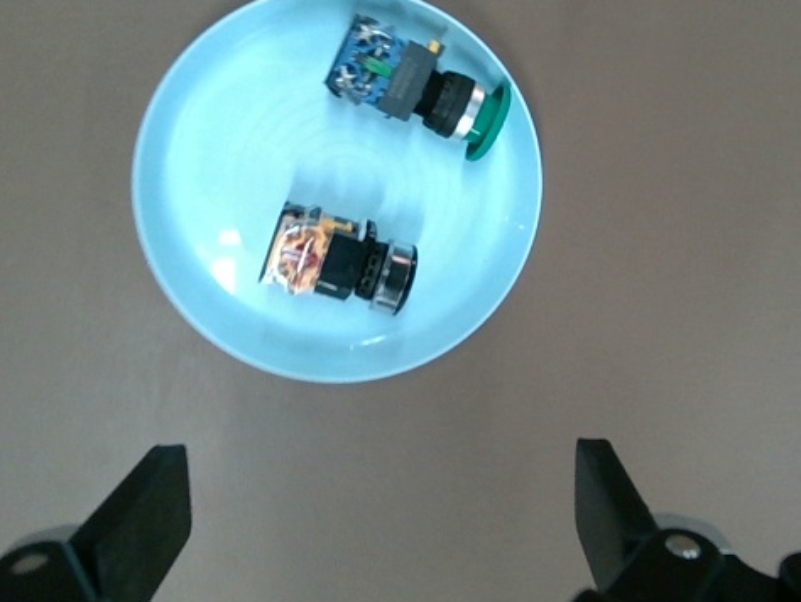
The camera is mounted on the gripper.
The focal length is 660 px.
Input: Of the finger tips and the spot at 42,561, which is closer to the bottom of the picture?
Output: the spot at 42,561
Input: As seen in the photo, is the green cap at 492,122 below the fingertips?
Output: no
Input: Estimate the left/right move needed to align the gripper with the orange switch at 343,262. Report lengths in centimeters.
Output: 2.8 cm to the left
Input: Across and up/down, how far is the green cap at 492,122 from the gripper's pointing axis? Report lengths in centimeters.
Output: 3.9 cm to the right, then 9.0 cm up
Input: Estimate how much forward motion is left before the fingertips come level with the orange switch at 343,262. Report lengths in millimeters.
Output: 135 mm
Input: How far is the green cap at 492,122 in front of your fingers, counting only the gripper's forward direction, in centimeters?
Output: 13.5 cm
